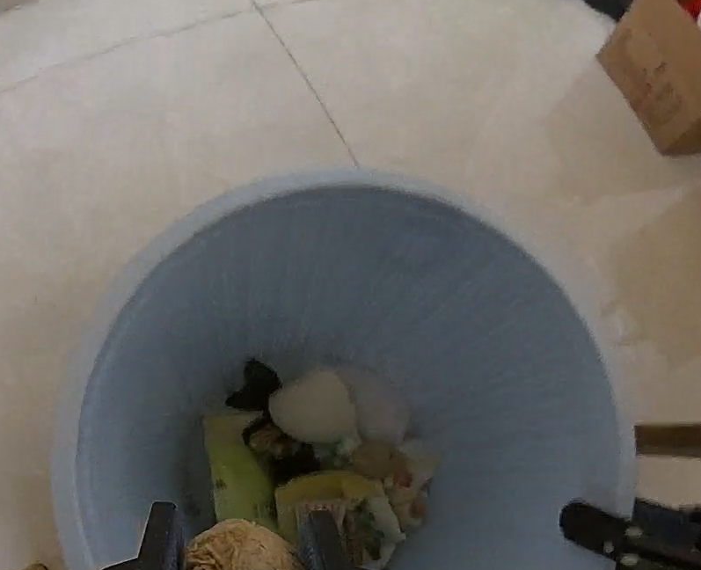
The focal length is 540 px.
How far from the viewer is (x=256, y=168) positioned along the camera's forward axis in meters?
0.486

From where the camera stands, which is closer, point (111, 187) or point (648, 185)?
point (111, 187)

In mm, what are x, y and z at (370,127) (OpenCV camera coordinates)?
(24, -153, 525)

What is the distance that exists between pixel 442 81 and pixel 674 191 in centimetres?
31.6

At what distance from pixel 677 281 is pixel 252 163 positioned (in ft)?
1.550

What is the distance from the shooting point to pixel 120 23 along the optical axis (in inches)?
20.66

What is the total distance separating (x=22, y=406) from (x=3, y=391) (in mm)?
23

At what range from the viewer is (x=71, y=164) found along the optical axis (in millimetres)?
457

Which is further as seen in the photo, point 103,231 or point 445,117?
point 445,117

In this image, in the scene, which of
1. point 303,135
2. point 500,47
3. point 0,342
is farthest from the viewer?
point 500,47

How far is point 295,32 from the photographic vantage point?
557mm

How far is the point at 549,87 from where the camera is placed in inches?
23.77

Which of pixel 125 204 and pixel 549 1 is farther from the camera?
pixel 549 1

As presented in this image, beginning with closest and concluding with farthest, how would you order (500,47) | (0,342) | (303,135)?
(0,342), (303,135), (500,47)

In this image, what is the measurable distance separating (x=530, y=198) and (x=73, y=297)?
0.439 m

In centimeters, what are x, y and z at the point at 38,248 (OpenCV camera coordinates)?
(-26.7, -4.0, 42.3)

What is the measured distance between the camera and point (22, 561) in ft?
1.085

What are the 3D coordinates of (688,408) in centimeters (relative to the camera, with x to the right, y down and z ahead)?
(36.4, 10.9, 49.2)

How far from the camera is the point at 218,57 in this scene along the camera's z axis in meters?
0.528

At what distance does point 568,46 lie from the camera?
646 millimetres

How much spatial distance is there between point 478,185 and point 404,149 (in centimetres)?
8.0

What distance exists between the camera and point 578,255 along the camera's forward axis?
1.713 ft
